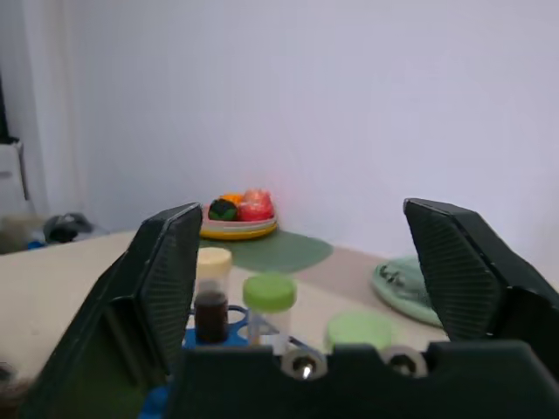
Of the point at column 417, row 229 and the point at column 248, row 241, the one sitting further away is the point at column 248, row 241.
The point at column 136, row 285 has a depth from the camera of 0.061 meters.
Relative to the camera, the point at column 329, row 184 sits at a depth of 0.669 meters.
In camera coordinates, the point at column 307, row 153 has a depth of 0.693 meters.
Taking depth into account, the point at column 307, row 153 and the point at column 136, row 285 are 0.650 meters apart.
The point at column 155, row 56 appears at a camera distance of 0.945 meters.
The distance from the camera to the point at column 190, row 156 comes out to 0.910 meters.
